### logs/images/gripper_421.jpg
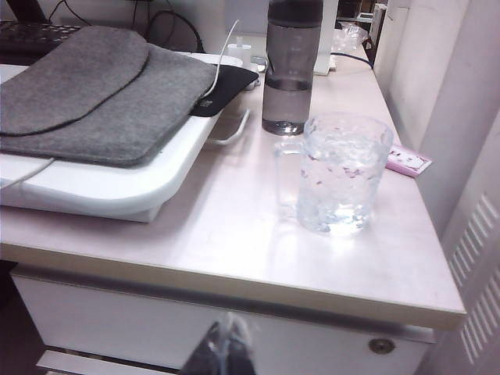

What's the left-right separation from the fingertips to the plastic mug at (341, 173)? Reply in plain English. 8.0 centimetres right, approximately.
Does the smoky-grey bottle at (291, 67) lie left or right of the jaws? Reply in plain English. Right.
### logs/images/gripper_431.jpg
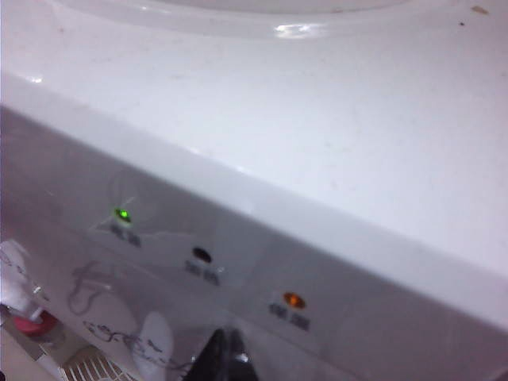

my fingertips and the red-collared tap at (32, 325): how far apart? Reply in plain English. About 20.3 centimetres straight-line.
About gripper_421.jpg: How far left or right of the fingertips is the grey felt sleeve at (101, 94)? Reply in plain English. 17.9 centimetres left, more or less.
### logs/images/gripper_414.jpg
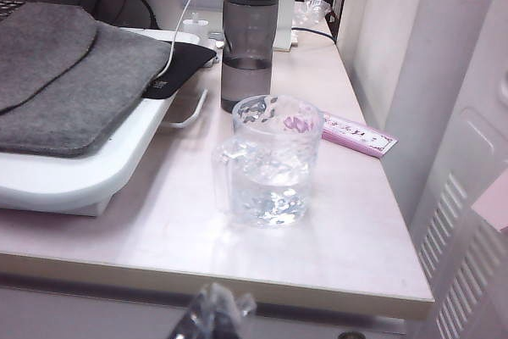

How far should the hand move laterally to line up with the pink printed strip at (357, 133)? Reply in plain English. About 15.0 centimetres right, I think.
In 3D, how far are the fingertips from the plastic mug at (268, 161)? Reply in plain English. Around 23.1 centimetres to the plastic mug at (268, 161).
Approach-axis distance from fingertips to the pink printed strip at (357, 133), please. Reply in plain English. The pink printed strip at (357, 133) is 37.6 centimetres ahead.
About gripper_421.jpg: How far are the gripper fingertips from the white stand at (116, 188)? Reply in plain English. My estimate: 23.2 centimetres.
